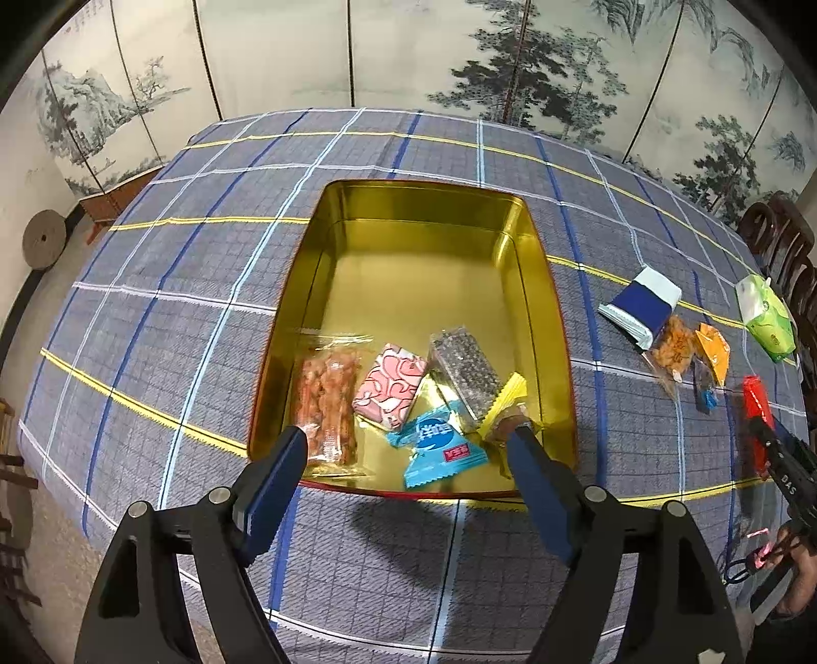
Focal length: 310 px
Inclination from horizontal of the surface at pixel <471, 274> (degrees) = 1°
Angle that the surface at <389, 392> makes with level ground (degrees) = 5°
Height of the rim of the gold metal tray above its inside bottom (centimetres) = 4.5 centimetres
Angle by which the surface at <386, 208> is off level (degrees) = 90°
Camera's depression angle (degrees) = 60°
